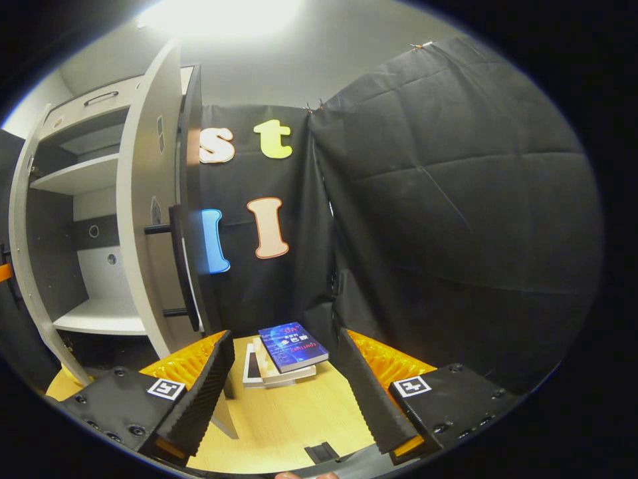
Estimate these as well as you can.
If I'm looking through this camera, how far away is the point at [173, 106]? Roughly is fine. Approximately 23 centimeters.
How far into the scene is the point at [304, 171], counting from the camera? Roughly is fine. 109 centimeters or so.
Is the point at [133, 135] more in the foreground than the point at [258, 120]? Yes.
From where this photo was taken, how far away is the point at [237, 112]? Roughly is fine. Its depth is about 91 centimeters.
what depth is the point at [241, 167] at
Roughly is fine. Looks like 91 centimeters.
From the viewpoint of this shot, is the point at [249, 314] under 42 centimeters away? No.
